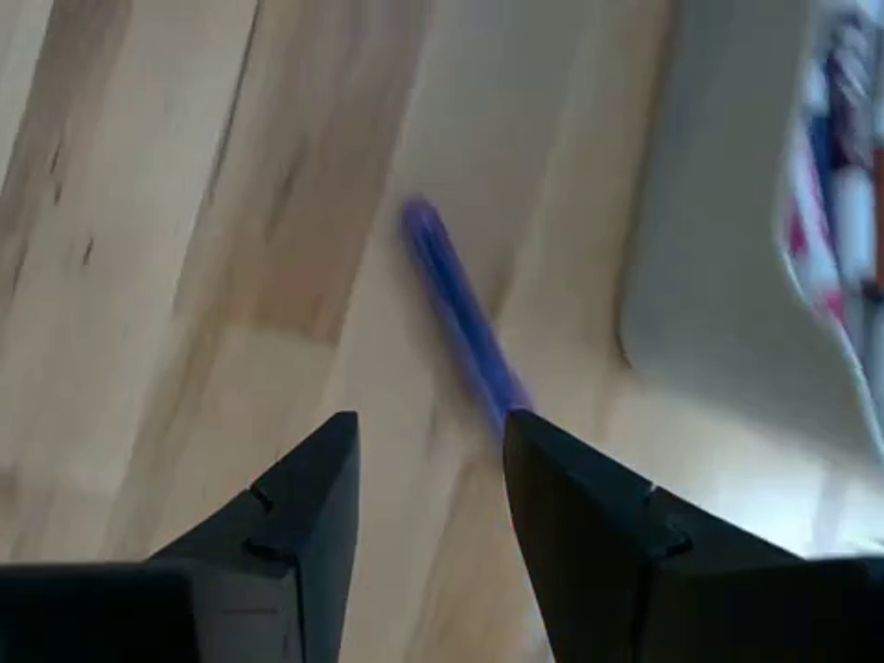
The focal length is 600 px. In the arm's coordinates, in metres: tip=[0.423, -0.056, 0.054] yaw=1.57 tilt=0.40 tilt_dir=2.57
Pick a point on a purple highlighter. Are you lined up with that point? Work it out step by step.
Purple highlighter: pixel (503, 395)
Where the gripper would land: (373, 395)
Offset right in the image ≈ 0.037 m
Offset up in the image ≈ 0.000 m
Image right, in the arm's axes = (cos(yaw), sin(yaw)) = (cos(1.57), sin(1.57)) = (0.001, 1.000)
Image up, in the arm's axes = (-sin(yaw), cos(yaw)) = (-1.000, 0.001)
Move = offset right × image right + offset up × image up = 0.037 × (0.001, 1.000) + 0.000 × (-1.000, 0.001) = (0.000, 0.037) m
Target = tip + move = (0.423, -0.056) + (0.000, 0.037) = (0.423, -0.019) m
Distance to move = √(0.000² + 0.037²) = 0.037 m
Lined up (within 0.02 m)? 0.037 ≥ 0.02, so no
